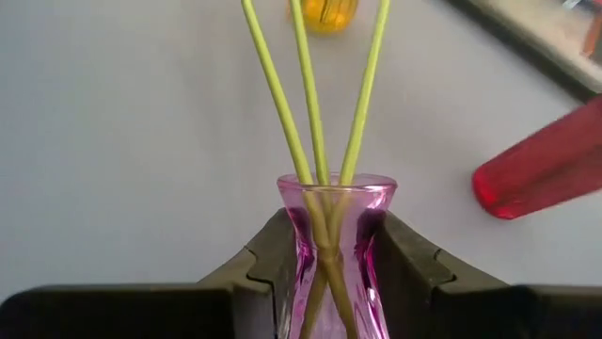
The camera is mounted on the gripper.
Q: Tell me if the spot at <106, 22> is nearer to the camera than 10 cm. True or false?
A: False.
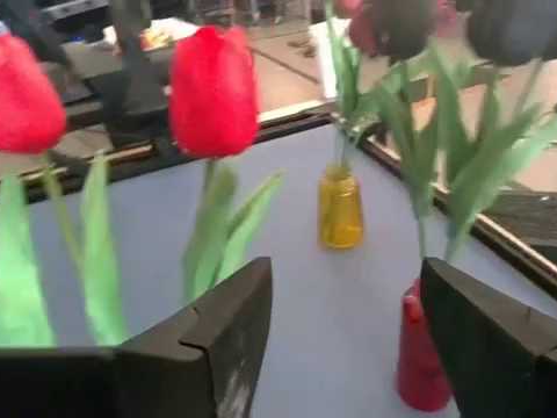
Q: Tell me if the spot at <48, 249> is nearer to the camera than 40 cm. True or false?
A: False.
